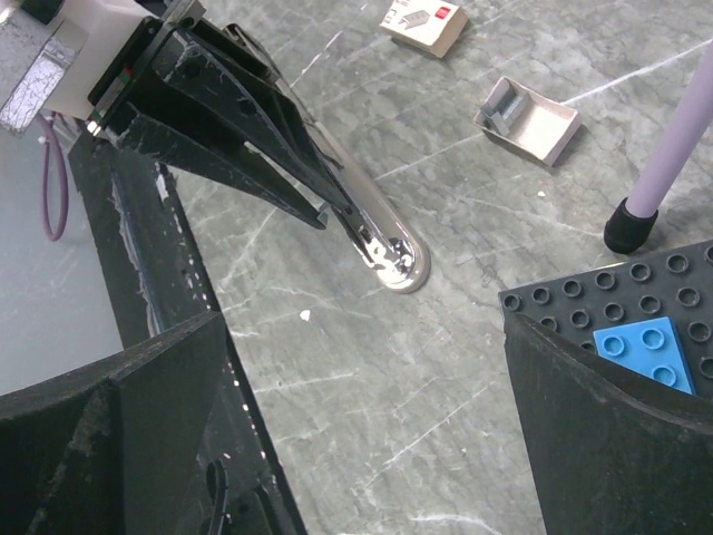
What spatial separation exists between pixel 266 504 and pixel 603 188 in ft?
0.98

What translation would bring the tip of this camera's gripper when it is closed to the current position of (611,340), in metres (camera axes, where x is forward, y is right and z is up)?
(0.063, 0.114, -0.015)

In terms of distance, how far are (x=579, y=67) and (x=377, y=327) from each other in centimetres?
19.8

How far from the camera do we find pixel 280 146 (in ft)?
0.85

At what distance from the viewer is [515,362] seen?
136 mm

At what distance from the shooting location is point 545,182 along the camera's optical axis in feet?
0.89

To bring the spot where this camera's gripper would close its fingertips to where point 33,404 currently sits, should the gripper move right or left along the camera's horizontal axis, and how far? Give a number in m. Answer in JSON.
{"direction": "left", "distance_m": 0.054}

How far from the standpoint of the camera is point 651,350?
0.664ft

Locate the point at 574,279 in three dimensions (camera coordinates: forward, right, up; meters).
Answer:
(0.245, 0.113, -0.006)

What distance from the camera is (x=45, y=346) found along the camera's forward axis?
557 mm

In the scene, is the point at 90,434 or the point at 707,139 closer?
the point at 90,434

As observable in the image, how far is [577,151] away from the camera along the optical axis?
0.26 metres

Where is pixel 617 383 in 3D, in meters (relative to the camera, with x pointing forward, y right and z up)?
(0.087, 0.048, -0.022)

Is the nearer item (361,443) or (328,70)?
(361,443)

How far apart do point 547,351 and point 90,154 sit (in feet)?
1.93

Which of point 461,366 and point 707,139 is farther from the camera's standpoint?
point 461,366

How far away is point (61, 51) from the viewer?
6.82 inches

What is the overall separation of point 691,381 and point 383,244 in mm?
185

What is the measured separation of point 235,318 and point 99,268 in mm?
213

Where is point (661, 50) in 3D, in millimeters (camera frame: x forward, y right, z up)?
(245, 161, 115)

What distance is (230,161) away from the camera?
26.0cm

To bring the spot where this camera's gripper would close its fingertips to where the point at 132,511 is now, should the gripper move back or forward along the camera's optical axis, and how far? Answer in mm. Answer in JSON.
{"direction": "back", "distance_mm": 51}

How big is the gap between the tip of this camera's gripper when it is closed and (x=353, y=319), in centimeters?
18.1

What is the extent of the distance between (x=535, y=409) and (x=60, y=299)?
0.57m

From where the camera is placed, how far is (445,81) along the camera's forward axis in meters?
0.32

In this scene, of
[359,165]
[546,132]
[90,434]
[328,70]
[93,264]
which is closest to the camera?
[90,434]

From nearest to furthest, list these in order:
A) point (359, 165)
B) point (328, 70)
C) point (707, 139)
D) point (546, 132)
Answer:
point (707, 139), point (546, 132), point (359, 165), point (328, 70)
